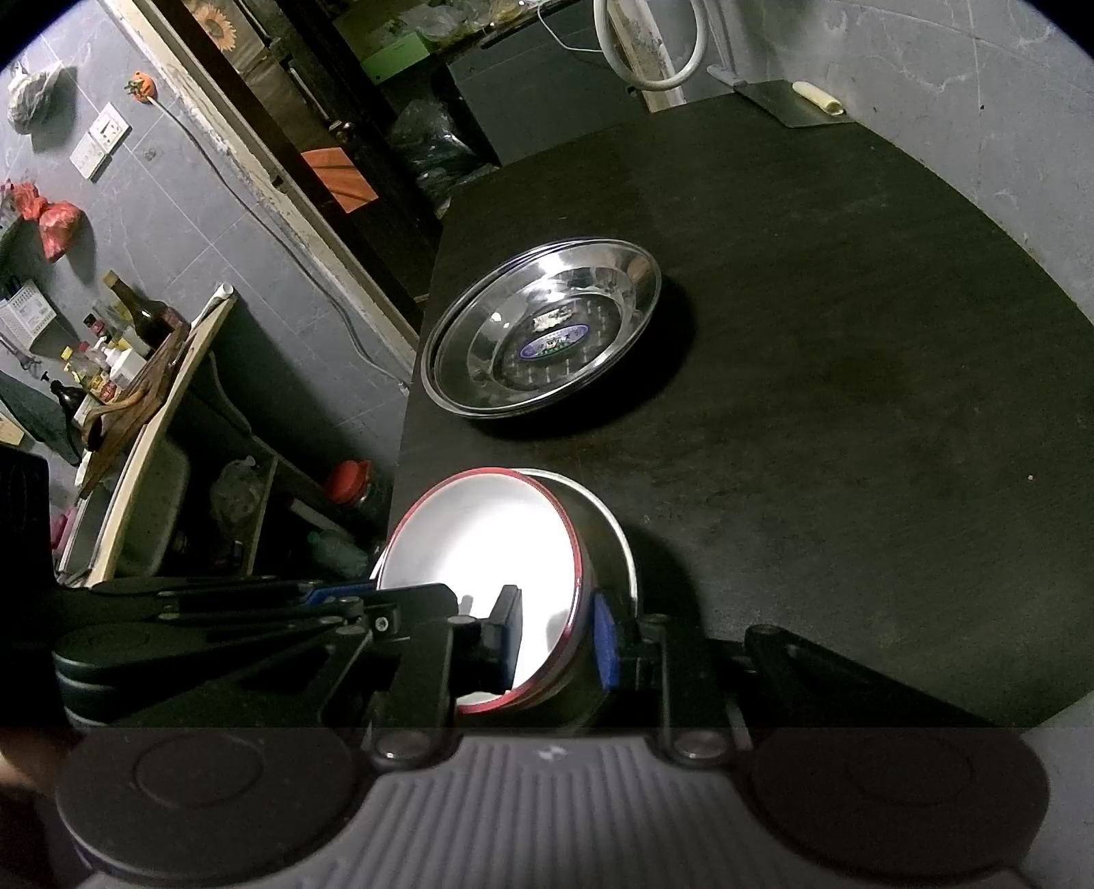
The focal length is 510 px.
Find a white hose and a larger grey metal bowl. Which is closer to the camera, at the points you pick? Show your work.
White hose: pixel (682, 75), depth ≈ 59.8 cm
Larger grey metal bowl: pixel (556, 313), depth ≈ 34.4 cm
Compare the depths: 34.4 < 59.8
Answer: larger grey metal bowl
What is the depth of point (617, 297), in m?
0.316
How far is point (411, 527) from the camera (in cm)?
18.5
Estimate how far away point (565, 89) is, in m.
0.974
